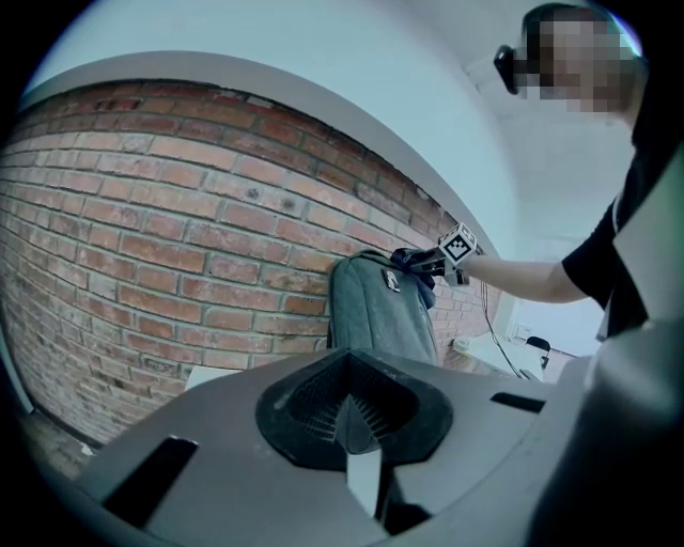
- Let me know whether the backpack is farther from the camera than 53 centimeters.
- no
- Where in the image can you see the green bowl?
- No green bowl in view, so I can't say.
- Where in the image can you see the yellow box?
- The camera can't see the yellow box from here.
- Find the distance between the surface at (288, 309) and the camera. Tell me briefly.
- 38.2 centimeters, roughly.
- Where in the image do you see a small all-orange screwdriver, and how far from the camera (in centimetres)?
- I can't see the small all-orange screwdriver here.
